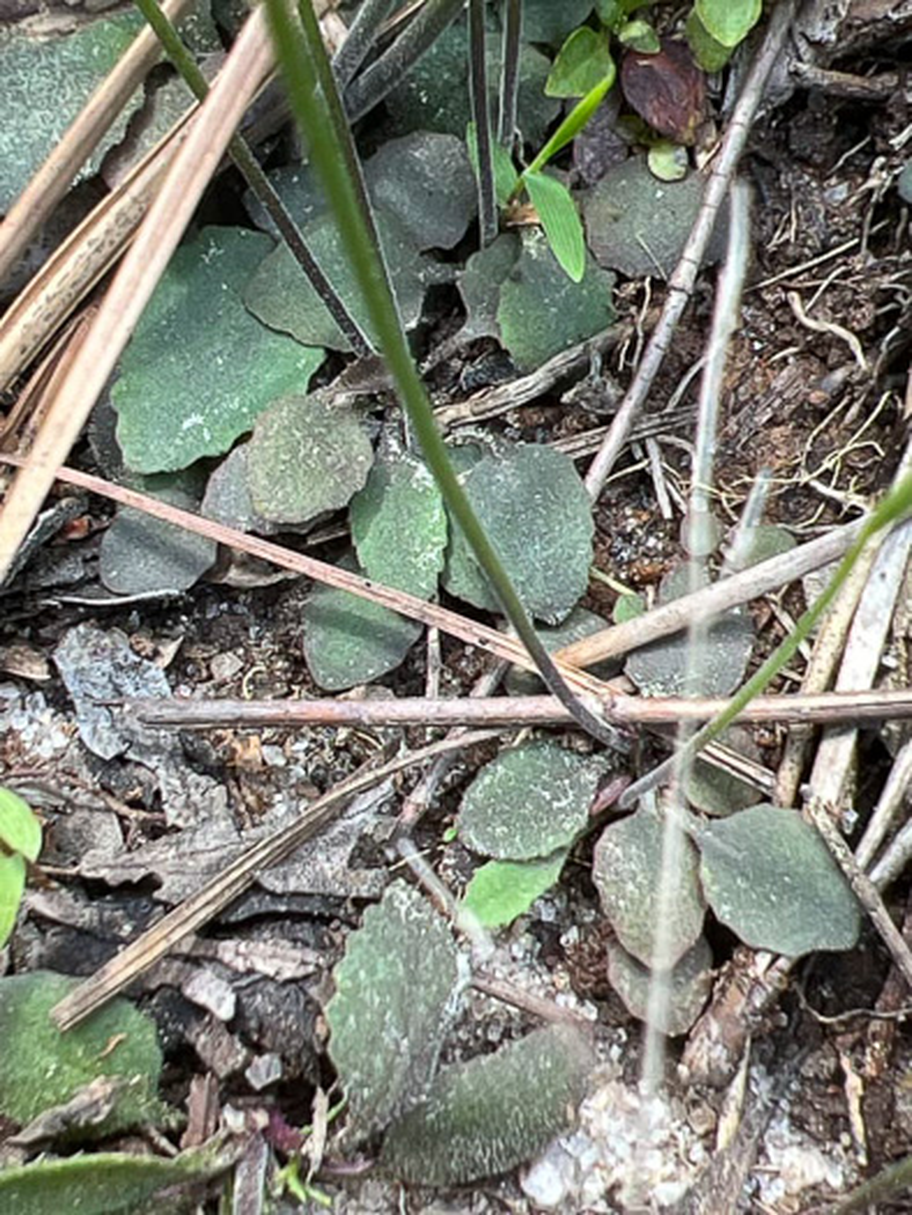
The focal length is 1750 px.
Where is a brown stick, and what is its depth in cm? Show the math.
Pixel: (232, 889)
Edges: (52, 1014), (487, 732)
Span in pixels = sqrt((487 - 52)^2 + (1014 - 732)^2) = 518 px
Real span: about 5.2 cm
Distance from the camera = focal length * real span / span in pixels = 1750 * 5.2 / 518 = 17.6 cm
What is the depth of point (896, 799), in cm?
18.1
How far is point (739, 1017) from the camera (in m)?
0.176
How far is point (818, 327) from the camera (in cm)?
21.0
